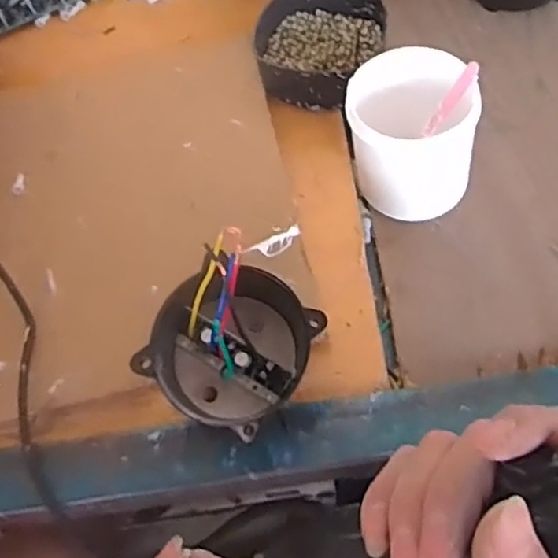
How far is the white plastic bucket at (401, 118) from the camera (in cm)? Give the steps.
Edges: (413, 46), (413, 223)
Physical span ≈ 13.7 cm
Apparent span = 223 - 46 = 177 px
Focal length ≈ 630 px
Depth = focal length * physical span / apparent span = 630 * 13.7 / 177 = 48.8 cm
